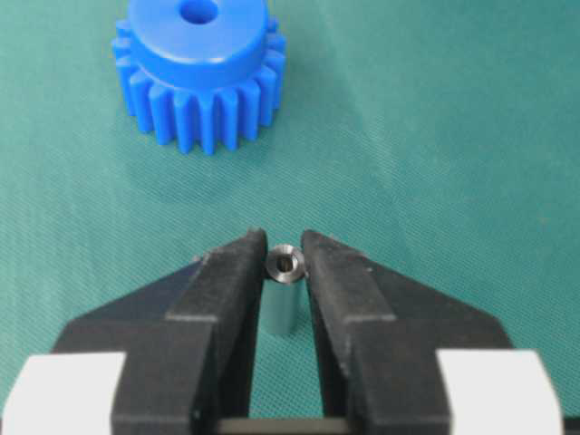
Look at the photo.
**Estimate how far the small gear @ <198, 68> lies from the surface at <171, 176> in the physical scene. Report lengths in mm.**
45

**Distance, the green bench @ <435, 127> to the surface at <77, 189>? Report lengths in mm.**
145

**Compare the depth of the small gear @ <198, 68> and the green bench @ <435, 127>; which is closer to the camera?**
small gear

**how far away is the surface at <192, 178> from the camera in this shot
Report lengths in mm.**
225

